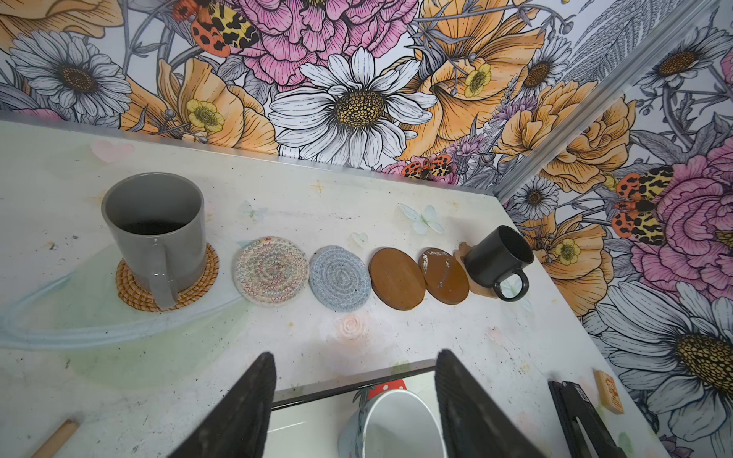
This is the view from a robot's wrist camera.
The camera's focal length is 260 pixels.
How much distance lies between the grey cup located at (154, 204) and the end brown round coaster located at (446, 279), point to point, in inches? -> Measured point to point, the grey cup located at (154, 204) and the end brown round coaster located at (446, 279) are 18.4 inches apart.
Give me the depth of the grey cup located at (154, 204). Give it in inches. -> The range from the camera to the grey cup located at (154, 204) is 11.4 inches.
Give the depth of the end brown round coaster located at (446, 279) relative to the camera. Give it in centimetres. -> The end brown round coaster located at (446, 279) has a depth from the camera of 49.7 centimetres.
